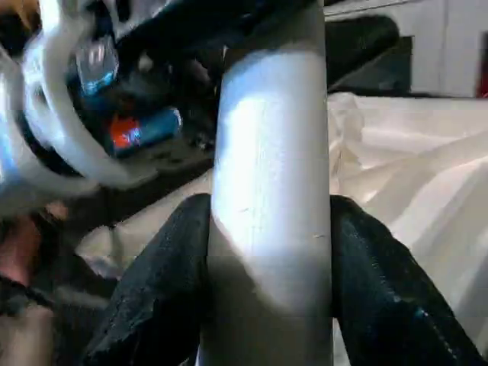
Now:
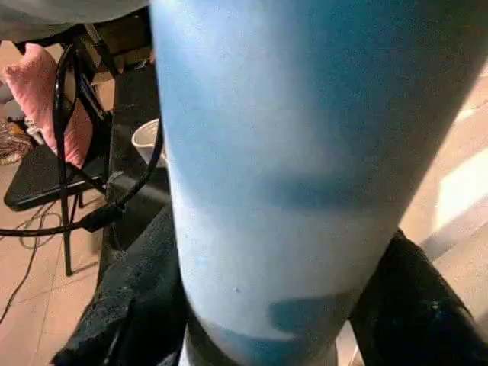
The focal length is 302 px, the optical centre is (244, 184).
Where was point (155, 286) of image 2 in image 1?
on the gripper
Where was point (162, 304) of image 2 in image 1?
on the gripper
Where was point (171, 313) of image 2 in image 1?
on the gripper
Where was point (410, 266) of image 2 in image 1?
on the gripper
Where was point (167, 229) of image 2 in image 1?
on the gripper
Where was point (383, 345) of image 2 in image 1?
on the gripper
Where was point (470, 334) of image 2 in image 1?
on the gripper
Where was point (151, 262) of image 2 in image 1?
on the gripper
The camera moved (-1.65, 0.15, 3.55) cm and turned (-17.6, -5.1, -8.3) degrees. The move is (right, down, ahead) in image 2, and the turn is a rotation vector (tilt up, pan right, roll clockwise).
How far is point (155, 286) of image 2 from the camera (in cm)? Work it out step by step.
Match in image 1: it moves with the camera, so can't triangulate
Depth by eye ≈ 6.5 cm
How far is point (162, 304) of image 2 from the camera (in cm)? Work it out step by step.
Match in image 1: it moves with the camera, so can't triangulate
Depth by eye ≈ 6.6 cm
